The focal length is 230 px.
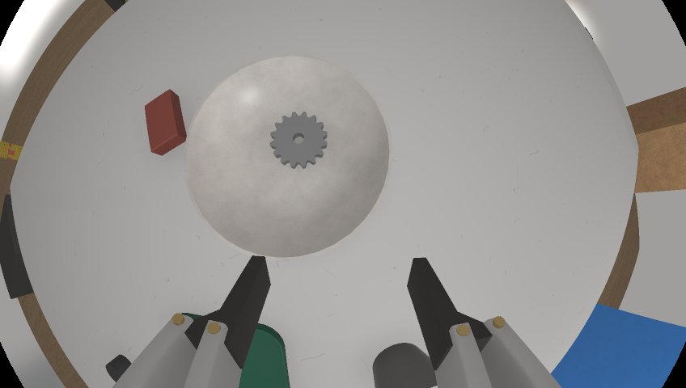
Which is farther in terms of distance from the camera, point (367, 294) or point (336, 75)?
point (367, 294)

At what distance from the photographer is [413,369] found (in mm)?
163

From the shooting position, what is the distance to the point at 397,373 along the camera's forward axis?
16.6 cm

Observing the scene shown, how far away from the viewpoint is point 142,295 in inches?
7.48

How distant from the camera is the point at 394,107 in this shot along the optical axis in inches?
9.18

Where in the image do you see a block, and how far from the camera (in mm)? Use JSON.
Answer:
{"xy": [165, 123], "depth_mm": 183}

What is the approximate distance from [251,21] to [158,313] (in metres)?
0.38

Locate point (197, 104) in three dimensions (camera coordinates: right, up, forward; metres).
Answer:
(-0.161, 0.099, 0.210)

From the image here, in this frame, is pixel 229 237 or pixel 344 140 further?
pixel 344 140

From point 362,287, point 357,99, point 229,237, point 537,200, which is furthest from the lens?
point 537,200

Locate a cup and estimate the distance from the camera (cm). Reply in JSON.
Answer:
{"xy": [404, 368], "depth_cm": 16.9}

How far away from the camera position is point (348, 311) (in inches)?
8.56

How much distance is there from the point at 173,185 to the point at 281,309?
0.571 ft

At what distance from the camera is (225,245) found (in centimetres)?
20.7

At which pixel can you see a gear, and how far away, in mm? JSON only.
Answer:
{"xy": [294, 132], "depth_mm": 204}

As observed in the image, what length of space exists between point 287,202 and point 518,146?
0.998 feet

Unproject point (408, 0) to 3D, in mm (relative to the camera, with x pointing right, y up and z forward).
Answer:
(96, 283, 247)

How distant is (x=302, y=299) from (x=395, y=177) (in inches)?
6.05

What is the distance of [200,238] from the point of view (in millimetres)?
205

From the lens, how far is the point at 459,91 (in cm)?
24.5
